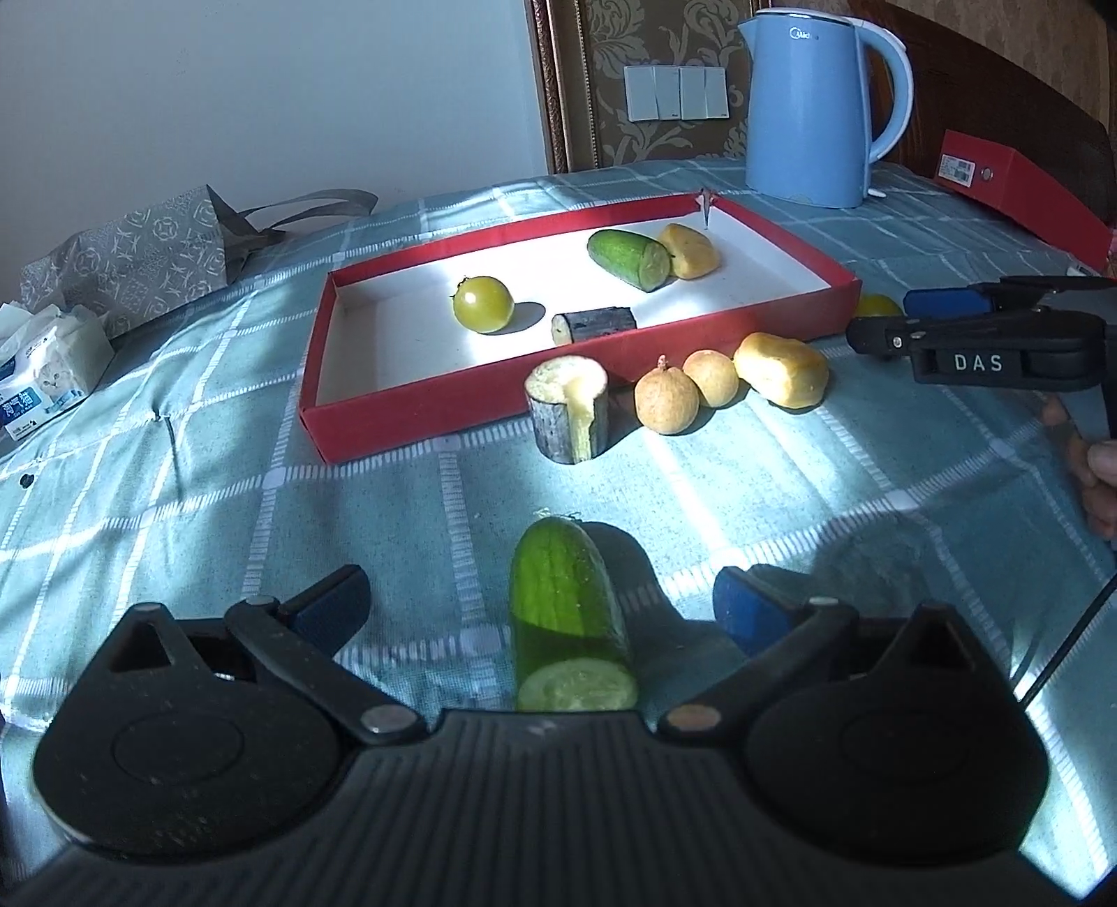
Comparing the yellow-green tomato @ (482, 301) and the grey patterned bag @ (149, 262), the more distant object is the grey patterned bag.
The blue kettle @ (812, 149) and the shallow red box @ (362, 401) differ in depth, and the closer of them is the shallow red box.
